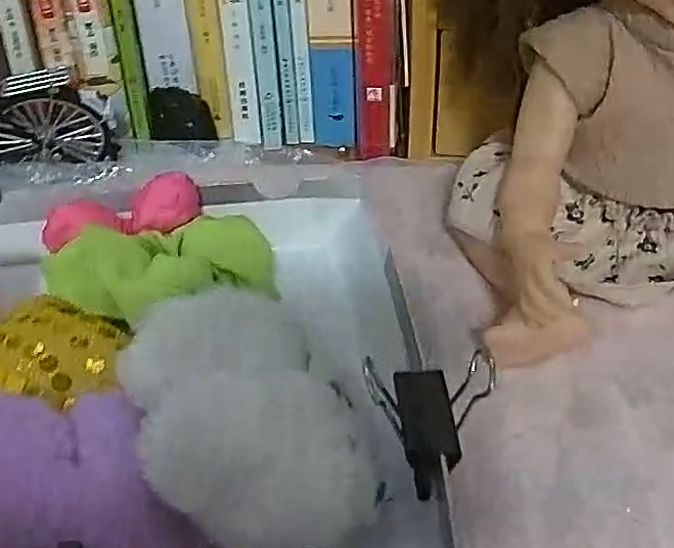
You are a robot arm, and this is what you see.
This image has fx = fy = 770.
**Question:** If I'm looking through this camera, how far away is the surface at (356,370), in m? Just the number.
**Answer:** 0.264

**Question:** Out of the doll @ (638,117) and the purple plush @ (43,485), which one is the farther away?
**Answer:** doll

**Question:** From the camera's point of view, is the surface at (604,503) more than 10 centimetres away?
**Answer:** Yep

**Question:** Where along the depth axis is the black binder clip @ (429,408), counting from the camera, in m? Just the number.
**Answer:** 0.213

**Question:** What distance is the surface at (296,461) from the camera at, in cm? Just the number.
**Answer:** 18.0

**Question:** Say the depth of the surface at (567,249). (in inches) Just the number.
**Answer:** 12.1

